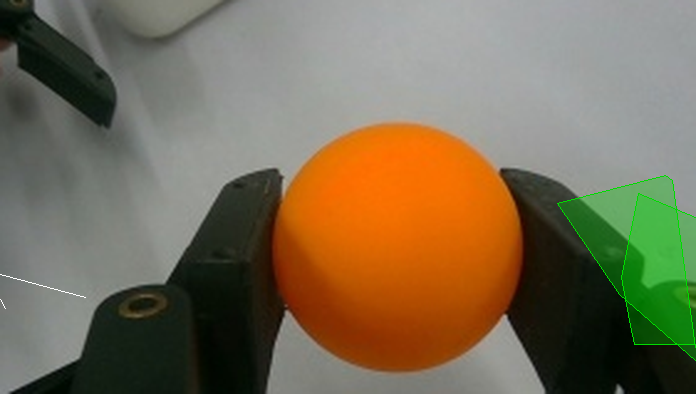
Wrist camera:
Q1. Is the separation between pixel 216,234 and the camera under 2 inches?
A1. Nope.

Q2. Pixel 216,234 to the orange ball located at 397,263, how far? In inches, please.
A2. ~1.1 inches

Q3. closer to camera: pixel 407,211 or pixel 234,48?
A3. Pixel 407,211 sits closer.

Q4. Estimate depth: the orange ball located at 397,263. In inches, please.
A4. It's roughly 3.0 inches from the lens.

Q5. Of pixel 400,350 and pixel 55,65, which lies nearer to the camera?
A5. Pixel 400,350, by the look of it.

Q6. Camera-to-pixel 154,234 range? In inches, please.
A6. It's about 8.3 inches away.

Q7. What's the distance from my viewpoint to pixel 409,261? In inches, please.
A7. The camera is 3.0 inches from pixel 409,261.

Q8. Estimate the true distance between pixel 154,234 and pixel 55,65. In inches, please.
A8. 2.8 inches

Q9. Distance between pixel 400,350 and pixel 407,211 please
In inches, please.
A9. approx 0.8 inches

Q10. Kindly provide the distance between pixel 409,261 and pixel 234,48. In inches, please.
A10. I'd say 7.7 inches.

